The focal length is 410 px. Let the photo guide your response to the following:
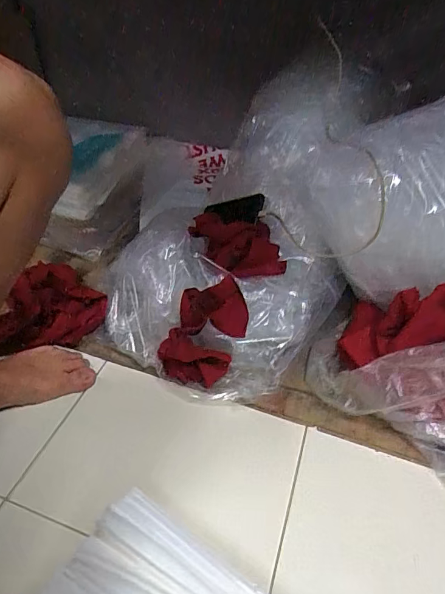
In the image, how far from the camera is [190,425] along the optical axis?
21.30 inches

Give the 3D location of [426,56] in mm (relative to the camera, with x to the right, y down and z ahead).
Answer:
(350, -412, 700)

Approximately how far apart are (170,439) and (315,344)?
25.0 cm

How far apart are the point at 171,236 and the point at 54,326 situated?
223 millimetres

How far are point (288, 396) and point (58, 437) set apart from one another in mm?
305

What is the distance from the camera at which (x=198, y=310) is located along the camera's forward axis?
57.8cm

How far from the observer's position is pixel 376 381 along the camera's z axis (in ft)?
1.69

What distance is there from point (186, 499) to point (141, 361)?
0.20 metres

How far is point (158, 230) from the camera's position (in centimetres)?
69.7

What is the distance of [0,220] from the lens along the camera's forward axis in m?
0.38

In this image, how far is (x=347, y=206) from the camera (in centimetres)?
54.6

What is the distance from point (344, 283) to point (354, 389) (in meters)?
0.18

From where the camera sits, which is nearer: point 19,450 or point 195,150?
point 19,450

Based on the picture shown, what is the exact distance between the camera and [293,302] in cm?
58.1

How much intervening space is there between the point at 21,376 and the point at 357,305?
496 millimetres

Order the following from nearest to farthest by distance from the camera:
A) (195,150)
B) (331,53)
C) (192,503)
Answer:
(192,503)
(331,53)
(195,150)

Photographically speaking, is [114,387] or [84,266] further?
[84,266]

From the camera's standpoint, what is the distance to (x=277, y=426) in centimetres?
54.1

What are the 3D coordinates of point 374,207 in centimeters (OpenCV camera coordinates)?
(19.9, -11.6, 53.2)

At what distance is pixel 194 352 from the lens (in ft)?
1.88

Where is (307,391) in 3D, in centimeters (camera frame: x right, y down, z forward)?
(11.8, 13.2, 56.9)

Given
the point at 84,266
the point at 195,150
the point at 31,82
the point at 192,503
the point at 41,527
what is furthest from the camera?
the point at 195,150

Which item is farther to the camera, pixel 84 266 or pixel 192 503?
pixel 84 266
